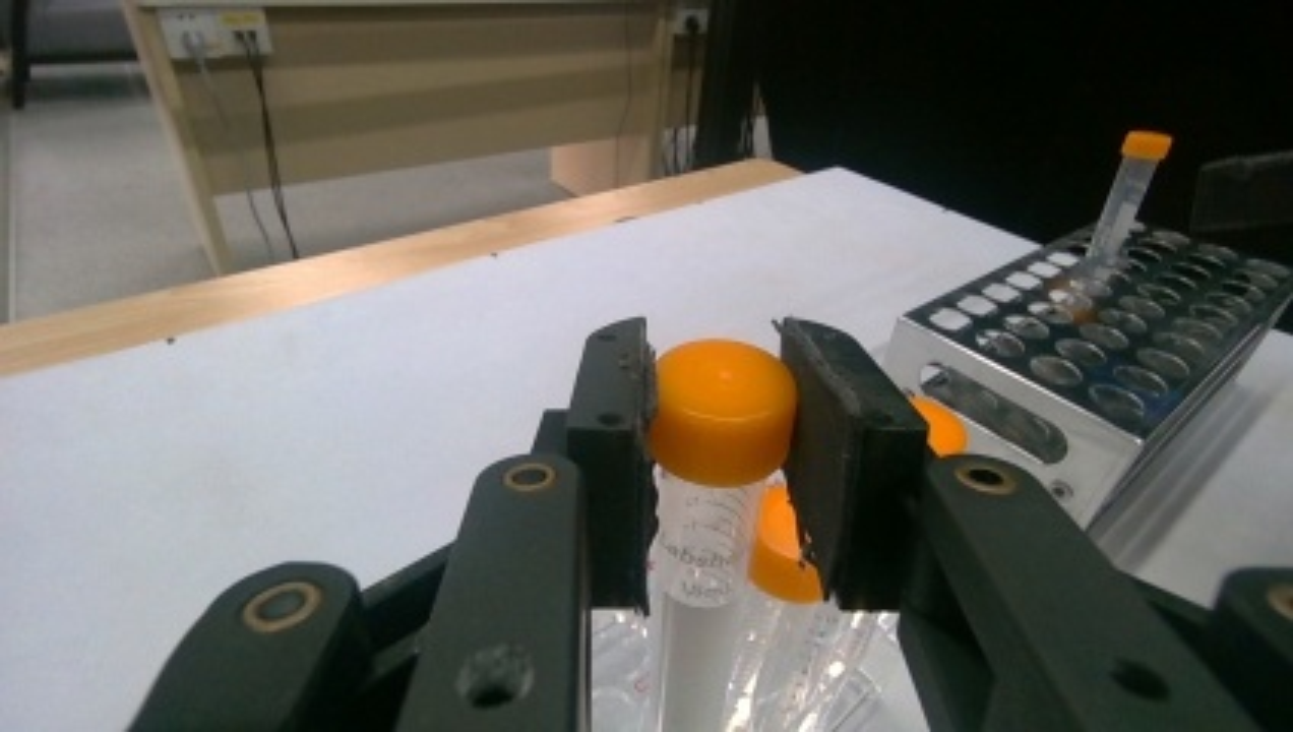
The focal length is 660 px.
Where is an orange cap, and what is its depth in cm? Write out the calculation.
Position in the image: (724, 419)
Edges: (715, 486), (730, 344)
Size in pixels = sqrt((730 - 715)^2 + (486 - 344)^2) = 143 px
Physical size ≈ 1.9 cm
Distance = focal length * physical size / size in pixels = 660 * 1.9 / 143 = 8.8 cm
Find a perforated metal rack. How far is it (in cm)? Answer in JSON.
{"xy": [1074, 355], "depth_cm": 27.4}
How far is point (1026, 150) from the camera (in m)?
1.088
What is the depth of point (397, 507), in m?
0.277
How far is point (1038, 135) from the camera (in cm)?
106.6
